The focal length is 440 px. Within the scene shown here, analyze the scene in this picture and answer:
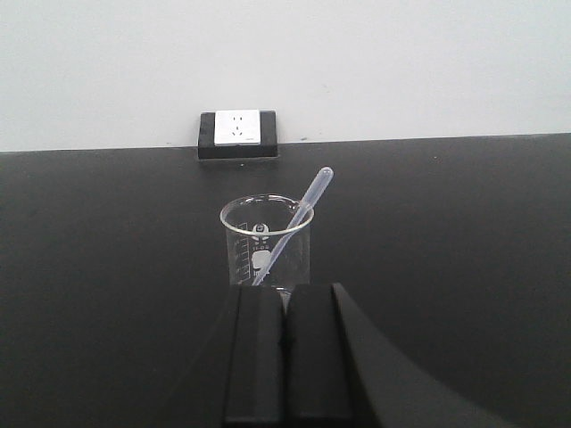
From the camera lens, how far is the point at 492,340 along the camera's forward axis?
0.349 metres

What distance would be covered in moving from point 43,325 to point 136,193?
303 mm

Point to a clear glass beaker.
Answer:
(242,251)

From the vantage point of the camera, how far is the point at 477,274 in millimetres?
436

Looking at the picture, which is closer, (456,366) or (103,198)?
(456,366)

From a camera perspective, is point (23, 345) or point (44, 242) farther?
point (44, 242)

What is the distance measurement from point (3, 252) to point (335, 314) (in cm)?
52.1

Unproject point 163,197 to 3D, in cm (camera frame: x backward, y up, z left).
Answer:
(-64.6, 0.3, 17.7)

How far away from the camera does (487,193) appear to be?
2.066 ft

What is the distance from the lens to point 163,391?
0.310 m

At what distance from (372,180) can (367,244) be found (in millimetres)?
214

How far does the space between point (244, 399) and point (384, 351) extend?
1.15 inches

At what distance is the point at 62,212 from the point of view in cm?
60.3

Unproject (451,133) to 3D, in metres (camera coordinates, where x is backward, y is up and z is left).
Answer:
(-0.904, 0.136, -0.341)

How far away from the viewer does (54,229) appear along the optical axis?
554 millimetres

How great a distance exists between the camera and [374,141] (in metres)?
0.895

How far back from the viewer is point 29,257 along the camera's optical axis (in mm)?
491

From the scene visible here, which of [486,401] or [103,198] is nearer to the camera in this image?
[486,401]
